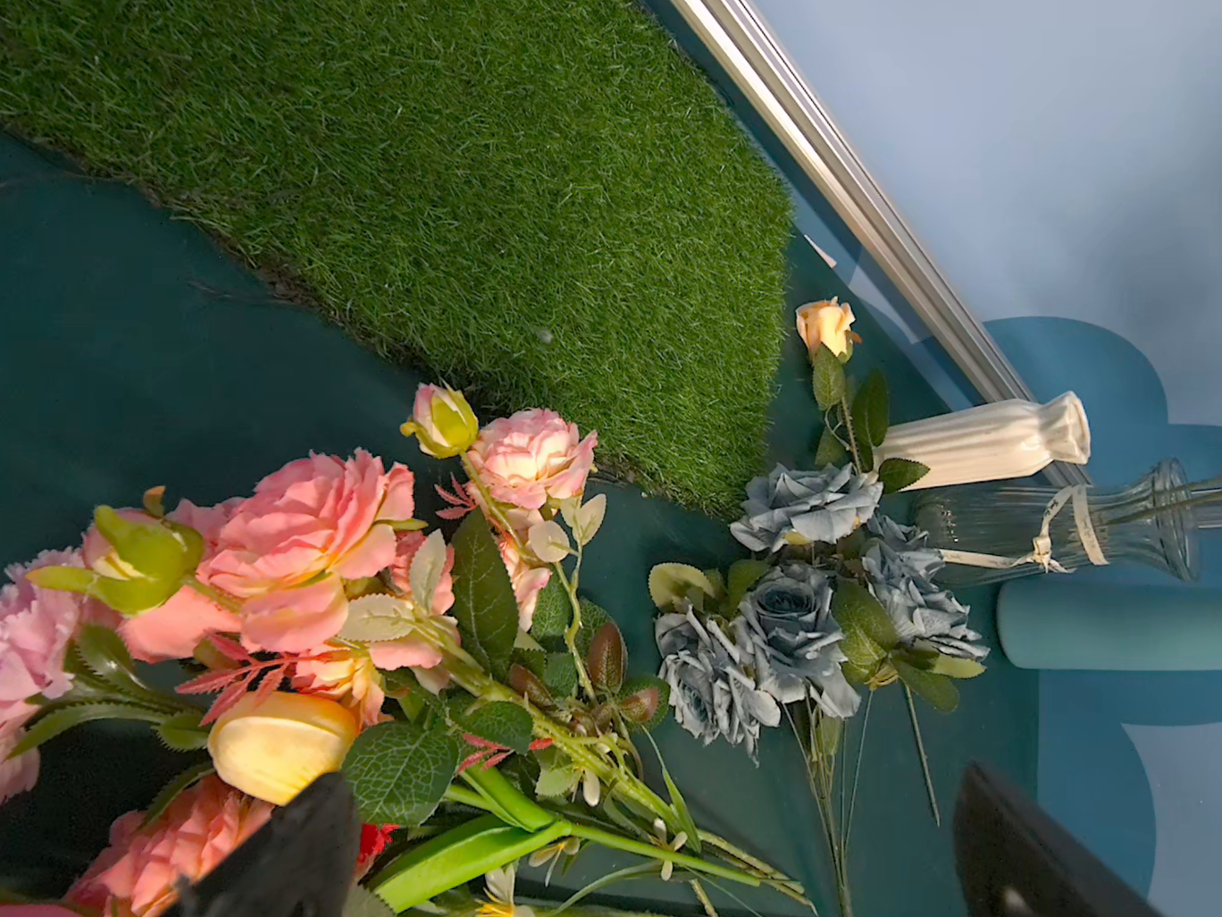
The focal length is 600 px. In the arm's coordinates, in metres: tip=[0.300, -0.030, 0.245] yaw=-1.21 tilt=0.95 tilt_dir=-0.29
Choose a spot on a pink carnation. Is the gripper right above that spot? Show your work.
Pink carnation: at (2, 661)
Spot straight below the gripper: (358, 669)
Gap right in the image: about -0.093 m
Gap up in the image: about 0.008 m
Image right, in the arm's axes = (cos(yaw), sin(yaw)) = (cos(-1.21), sin(-1.21)) = (0.353, -0.936)
Image up, in the arm's axes = (-sin(yaw), cos(yaw)) = (0.936, 0.353)
Move = gap right * image right + gap up * image up = -0.093 * (0.353, -0.936) + 0.008 * (0.936, 0.353) = (-0.025, 0.090) m
Goal = tip + move = (0.300, -0.030) + (-0.025, 0.090) = (0.275, 0.060) m
Length of the move = sqrt((-0.025)^2 + 0.090^2) = 0.093 m
Lined up (within 0.02 m)? 0.093 >= 0.02, so no
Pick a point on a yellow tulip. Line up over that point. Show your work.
Yellow tulip: at (282, 739)
Spot straight below the gripper: (358, 669)
Gap right in the image: about -0.023 m
Gap up in the image: about -0.018 m
Image right, in the arm's axes = (cos(yaw), sin(yaw)) = (cos(-1.21), sin(-1.21)) = (0.353, -0.936)
Image up, in the arm's axes = (-sin(yaw), cos(yaw)) = (0.936, 0.353)
Move = gap right * image right + gap up * image up = -0.023 * (0.353, -0.936) + (-0.018) * (0.936, 0.353) = (-0.025, 0.015) m
Goal = tip + move = (0.300, -0.030) + (-0.025, 0.015) = (0.275, -0.015) m
Length of the move = sqrt((-0.025)^2 + 0.015^2) = 0.029 m
Lined up before the move (within 0.02 m)? 0.029 >= 0.02, so no
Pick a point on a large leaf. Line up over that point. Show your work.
Large leaf: at (484, 601)
Spot straight below the gripper: (358, 669)
Gap right in the image: about 0.046 m
Gap up in the image: about 0.022 m
Image right, in the arm's axes = (cos(yaw), sin(yaw)) = (cos(-1.21), sin(-1.21)) = (0.353, -0.936)
Image up, in the arm's axes = (-sin(yaw), cos(yaw)) = (0.936, 0.353)
Move = gap right * image right + gap up * image up = 0.046 * (0.353, -0.936) + 0.022 * (0.936, 0.353) = (0.037, -0.035) m
Goal = tip + move = (0.300, -0.030) + (0.037, -0.035) = (0.337, -0.065) m
Length of the move = sqrt(0.037^2 + (-0.035)^2) = 0.051 m
Lined up before the move (within 0.02 m)? 0.051 >= 0.02, so no
